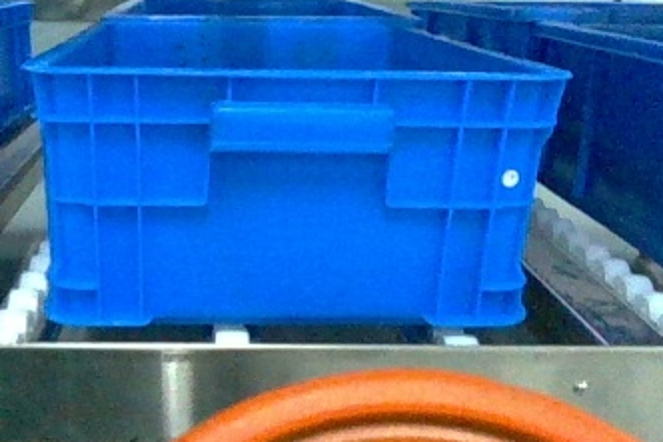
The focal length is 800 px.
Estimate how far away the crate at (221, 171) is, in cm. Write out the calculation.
Real size ~ 29.5 cm
Opposite edges: (46, 171), (536, 171)
Apparent size = 536 - 46 = 490 px
Depth = focal length * real size / apparent size = 800 * 29.5 / 490 = 48.2 cm
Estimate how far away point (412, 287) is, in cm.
51.1
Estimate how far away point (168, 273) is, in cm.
50.3
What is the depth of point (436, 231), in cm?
49.5
